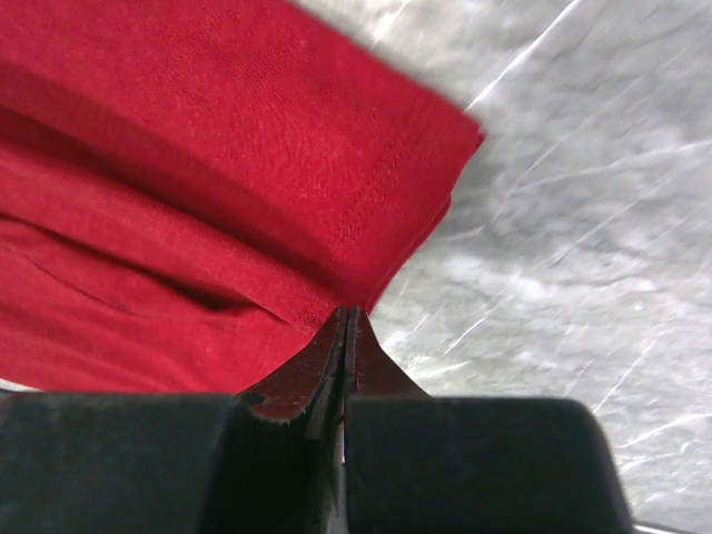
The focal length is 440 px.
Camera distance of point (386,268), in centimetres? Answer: 19.3 cm
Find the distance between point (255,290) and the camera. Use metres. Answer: 0.194 m
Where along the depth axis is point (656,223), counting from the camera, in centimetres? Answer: 17.6 cm
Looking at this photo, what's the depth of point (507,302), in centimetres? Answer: 20.4 cm
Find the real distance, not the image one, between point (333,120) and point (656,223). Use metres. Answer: 0.136 m
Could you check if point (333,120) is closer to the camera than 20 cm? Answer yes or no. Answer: yes
